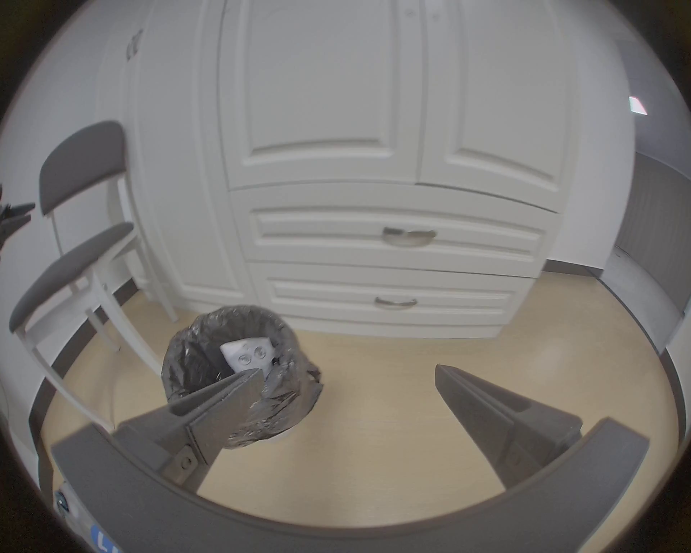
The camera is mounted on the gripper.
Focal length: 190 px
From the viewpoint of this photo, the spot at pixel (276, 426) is 213 mm away.
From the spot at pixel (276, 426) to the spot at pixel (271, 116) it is 516 mm.
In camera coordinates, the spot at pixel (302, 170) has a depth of 323 mm.
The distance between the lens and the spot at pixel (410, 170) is 301 mm.
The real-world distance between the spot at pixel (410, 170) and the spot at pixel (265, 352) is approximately 424 mm.
